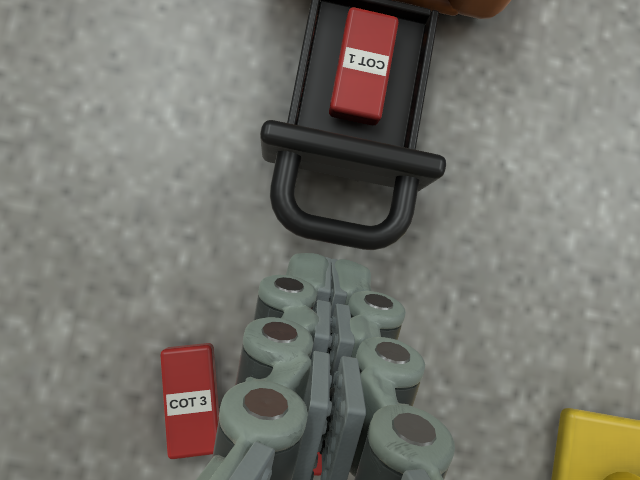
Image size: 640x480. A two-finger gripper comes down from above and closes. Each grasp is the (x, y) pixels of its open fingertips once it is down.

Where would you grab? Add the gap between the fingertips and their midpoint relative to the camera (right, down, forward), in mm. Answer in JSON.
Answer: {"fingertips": [[321, 279], [349, 128]], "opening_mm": 57, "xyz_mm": [6, -13, 190]}

